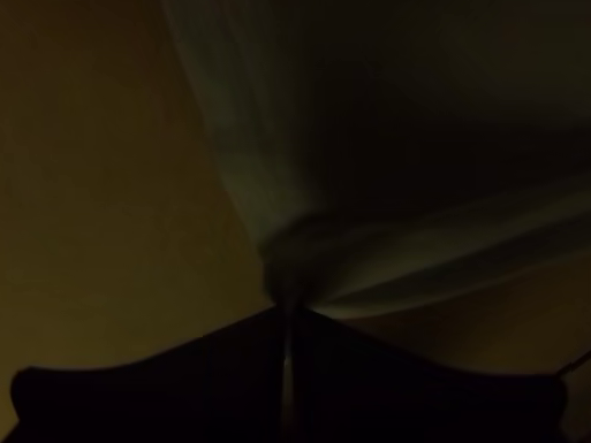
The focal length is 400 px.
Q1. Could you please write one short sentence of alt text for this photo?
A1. A dark gripper closes on the corner of a greyish cloth in dim light.

Q2. Camera-to-cloth seen at x=499, y=68 range? Roughly is fine. Use a full sentence.
A2. Measured from the camera, the cloth seen at x=499, y=68 is 13cm away.

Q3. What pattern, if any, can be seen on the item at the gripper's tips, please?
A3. No visible pattern

Q4. What is the direct line distance between the cloth seen at x=499, y=68 and the spot at pixel x=574, y=96? Roughly is fine. Use a full sentence.
A4. Taking depth into account, the cloth seen at x=499, y=68 and the spot at pixel x=574, y=96 are 5cm apart.

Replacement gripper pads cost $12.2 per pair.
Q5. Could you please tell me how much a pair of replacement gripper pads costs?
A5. $12.2 per pair

Q6. the spot at pixel x=449, y=326 further from lens than the spot at pixel x=574, y=96
Write 1 for yes and 0 for no.
A6. 1

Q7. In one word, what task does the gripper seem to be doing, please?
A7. Grasping

